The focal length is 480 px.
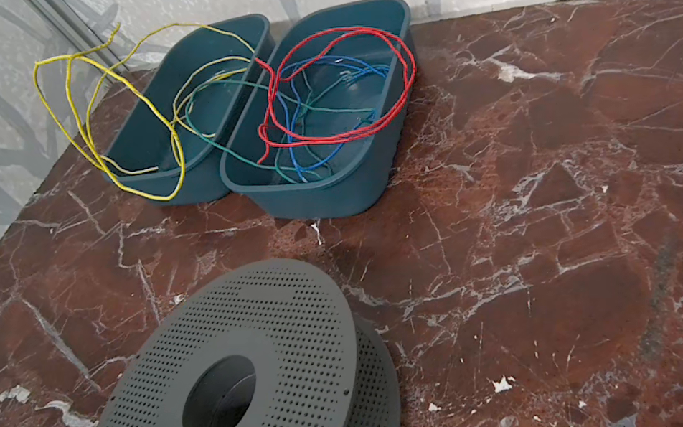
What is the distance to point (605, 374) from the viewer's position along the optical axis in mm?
293

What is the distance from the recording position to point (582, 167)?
378 mm

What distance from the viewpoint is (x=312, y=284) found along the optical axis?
13.97 inches

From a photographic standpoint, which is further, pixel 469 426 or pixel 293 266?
pixel 293 266

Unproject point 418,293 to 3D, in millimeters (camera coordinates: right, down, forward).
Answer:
(64, 61, 389)

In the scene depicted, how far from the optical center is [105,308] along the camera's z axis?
55.5 cm

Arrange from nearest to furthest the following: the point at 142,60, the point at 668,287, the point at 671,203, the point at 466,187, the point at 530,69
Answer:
the point at 668,287 < the point at 671,203 < the point at 466,187 < the point at 530,69 < the point at 142,60

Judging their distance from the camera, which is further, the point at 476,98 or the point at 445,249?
the point at 476,98

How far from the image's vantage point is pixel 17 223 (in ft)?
2.44

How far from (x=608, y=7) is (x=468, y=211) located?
10.28 inches

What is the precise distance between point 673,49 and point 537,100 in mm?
127

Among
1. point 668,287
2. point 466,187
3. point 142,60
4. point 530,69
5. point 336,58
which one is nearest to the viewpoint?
point 668,287

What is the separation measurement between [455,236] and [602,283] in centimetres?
12.2

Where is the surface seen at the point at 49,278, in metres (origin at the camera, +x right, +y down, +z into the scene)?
(-0.338, 0.072, 0.633)

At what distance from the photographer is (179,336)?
0.39 meters

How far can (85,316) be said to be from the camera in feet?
1.84

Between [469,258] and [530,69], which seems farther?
[530,69]

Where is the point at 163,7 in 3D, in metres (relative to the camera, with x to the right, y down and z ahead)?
(-0.264, -0.294, 0.780)

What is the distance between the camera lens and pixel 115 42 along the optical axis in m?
0.88

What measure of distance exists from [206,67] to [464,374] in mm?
536

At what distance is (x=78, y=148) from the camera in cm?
74.8

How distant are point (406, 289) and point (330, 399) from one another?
123 millimetres
